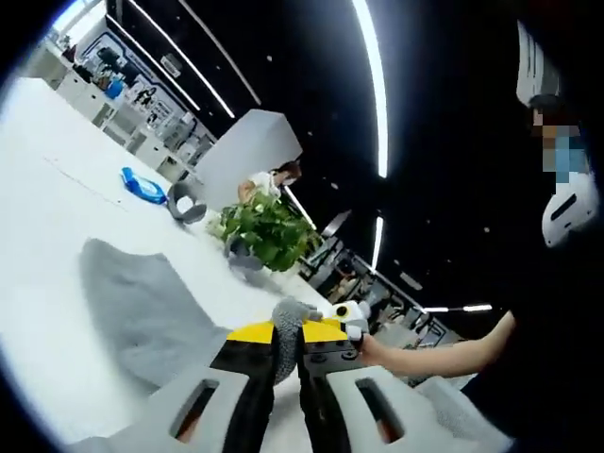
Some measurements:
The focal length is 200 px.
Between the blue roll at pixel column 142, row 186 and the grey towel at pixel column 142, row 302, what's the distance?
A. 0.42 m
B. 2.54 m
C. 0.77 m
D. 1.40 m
A
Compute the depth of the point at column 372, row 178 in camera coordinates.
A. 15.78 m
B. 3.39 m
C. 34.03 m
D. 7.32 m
B
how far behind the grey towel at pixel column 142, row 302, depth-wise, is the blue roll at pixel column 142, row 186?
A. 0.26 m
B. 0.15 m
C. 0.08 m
A
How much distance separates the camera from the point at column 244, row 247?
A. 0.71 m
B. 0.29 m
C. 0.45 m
A
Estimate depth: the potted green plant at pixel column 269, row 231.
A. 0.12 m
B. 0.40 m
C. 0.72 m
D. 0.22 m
C
